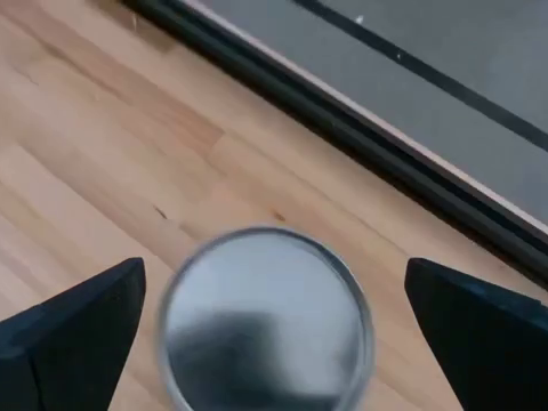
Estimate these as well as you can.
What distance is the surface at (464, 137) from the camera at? 1.113 m
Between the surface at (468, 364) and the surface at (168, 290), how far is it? 0.169 m
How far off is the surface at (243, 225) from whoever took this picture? 0.239 m
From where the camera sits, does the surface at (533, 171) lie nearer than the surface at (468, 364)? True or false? false
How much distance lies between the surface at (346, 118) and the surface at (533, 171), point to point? 1.080 m
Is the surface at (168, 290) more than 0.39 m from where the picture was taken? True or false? false
